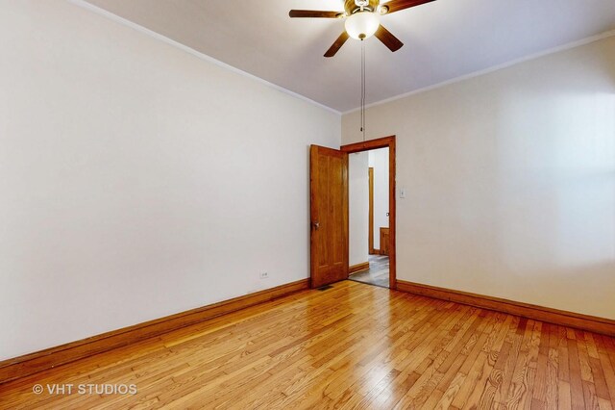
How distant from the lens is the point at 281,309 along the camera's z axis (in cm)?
318

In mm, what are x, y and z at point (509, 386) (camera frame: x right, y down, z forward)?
(1340, 1200, 1789)

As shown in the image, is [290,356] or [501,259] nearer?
[290,356]

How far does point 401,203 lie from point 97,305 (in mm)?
3635

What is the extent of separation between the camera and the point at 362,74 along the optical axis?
3311 mm

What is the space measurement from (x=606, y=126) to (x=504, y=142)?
78 cm

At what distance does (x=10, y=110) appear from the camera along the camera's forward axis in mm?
1891

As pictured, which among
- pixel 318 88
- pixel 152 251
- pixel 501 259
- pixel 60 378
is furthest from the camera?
pixel 318 88

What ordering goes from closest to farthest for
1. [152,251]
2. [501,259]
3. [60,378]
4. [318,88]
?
[60,378]
[152,251]
[501,259]
[318,88]

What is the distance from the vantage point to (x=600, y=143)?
2.57 metres

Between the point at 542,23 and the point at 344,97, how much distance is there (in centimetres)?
222

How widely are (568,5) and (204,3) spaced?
291cm

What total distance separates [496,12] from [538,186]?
178 centimetres

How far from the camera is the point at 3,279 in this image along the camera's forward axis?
1865 millimetres

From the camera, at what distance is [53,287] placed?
6.70ft

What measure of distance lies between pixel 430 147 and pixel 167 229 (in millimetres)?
3358

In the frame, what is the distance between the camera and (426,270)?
368 cm

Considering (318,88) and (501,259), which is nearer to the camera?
(501,259)

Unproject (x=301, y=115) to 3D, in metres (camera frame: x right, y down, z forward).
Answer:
(-0.09, -1.33, 3.99)

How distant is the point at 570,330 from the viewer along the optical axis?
261 centimetres

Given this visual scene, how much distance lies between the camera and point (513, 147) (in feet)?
9.93

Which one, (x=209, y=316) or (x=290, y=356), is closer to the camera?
(x=290, y=356)

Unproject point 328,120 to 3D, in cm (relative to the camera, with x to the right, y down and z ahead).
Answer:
(34, -138, 443)
